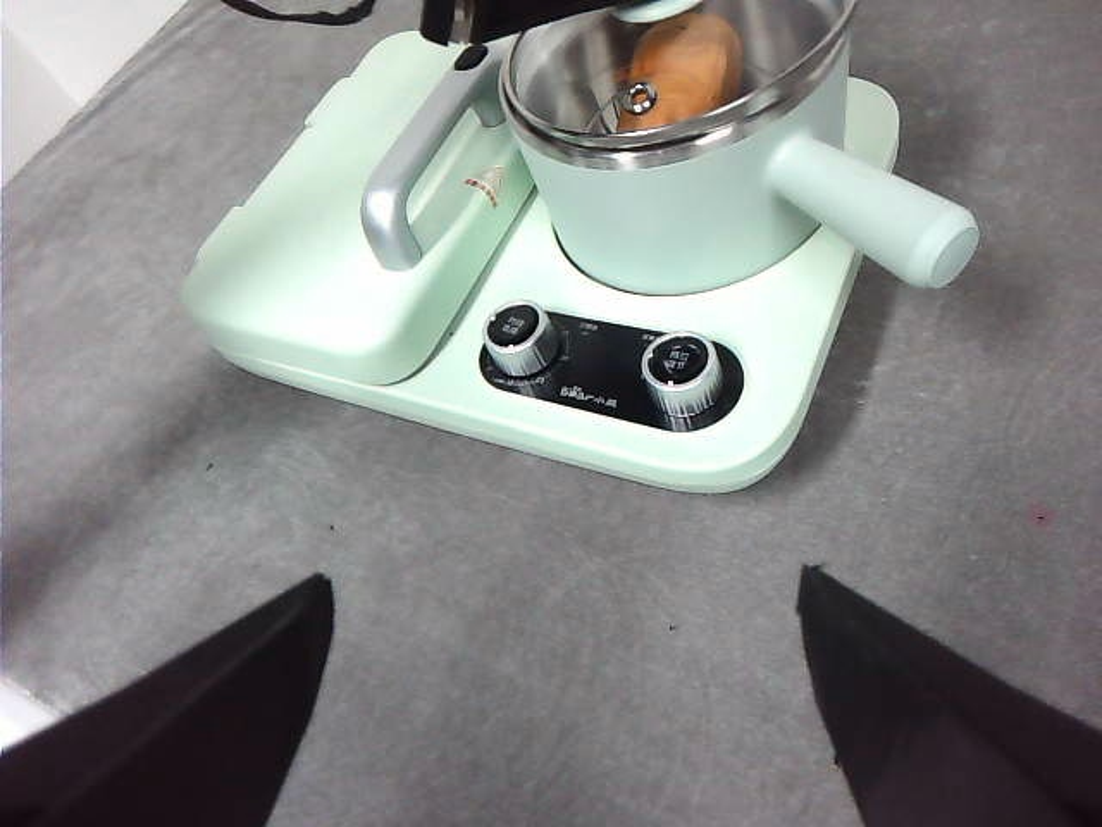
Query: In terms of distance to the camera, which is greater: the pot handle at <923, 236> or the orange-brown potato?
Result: the orange-brown potato
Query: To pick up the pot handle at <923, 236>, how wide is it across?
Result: 2.8cm
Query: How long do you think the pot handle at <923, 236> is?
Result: 8.5cm
